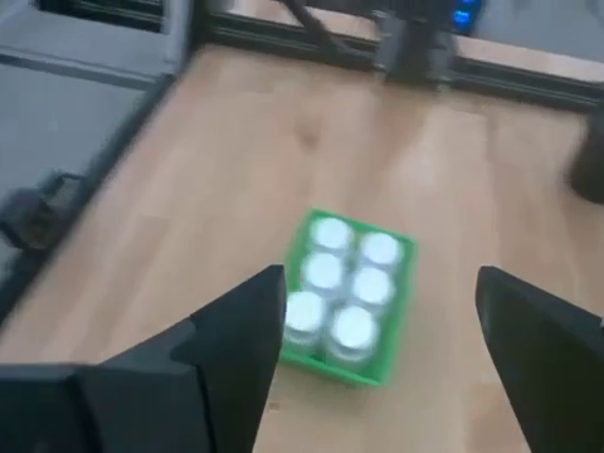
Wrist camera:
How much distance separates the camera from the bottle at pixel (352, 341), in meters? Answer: Approximately 0.320 m
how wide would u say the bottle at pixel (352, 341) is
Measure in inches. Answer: Approximately 1.6 in
